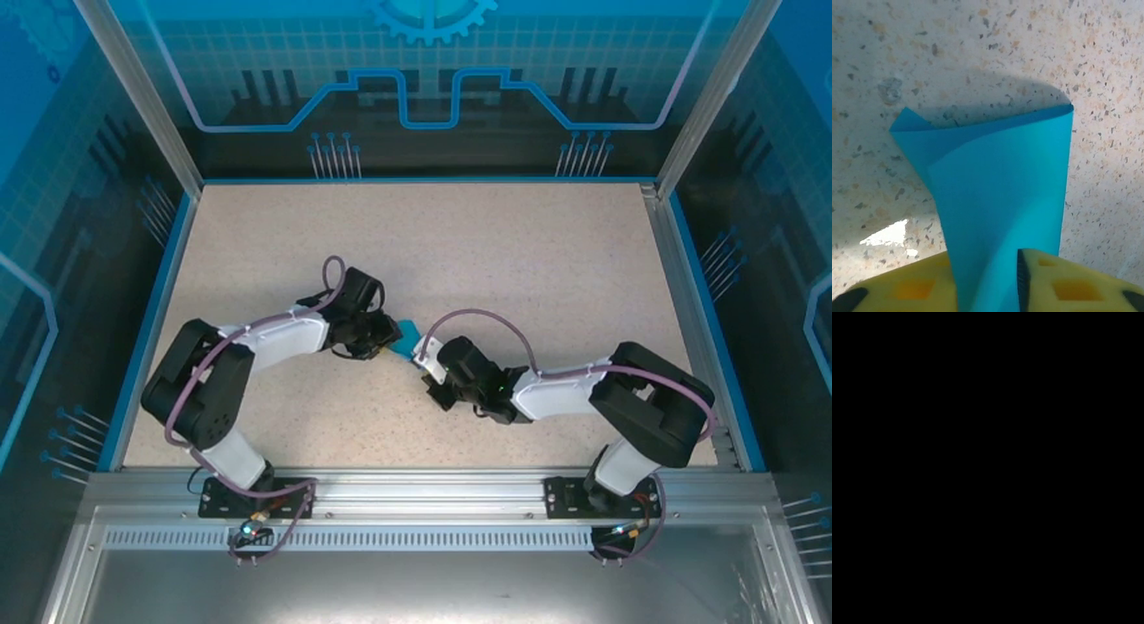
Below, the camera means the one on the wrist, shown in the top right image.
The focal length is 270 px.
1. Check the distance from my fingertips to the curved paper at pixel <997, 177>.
3.1 centimetres
